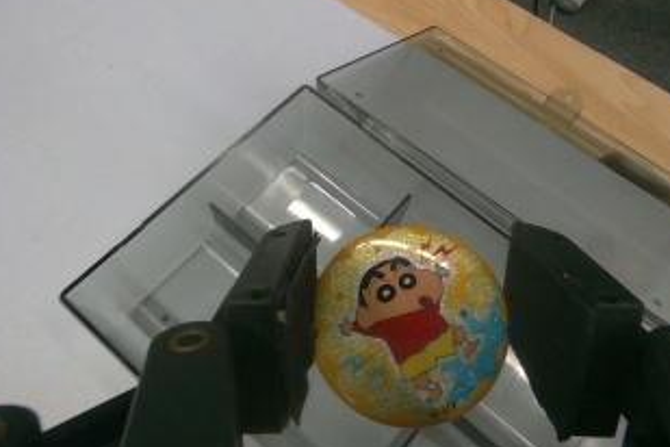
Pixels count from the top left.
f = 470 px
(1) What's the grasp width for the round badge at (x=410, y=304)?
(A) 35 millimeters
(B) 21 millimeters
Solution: (A)
